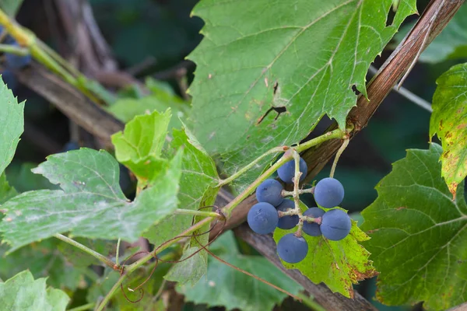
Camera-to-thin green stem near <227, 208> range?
24.9 centimeters.
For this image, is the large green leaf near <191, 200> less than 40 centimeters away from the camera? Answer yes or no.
Yes.
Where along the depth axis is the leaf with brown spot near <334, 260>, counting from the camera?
26.2 centimeters.
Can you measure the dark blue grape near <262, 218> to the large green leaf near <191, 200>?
3.9 centimeters.
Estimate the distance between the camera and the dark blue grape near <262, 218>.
24.2 centimeters.
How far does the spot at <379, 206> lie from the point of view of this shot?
28.2 centimeters.
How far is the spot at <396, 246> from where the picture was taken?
28.5 centimeters.
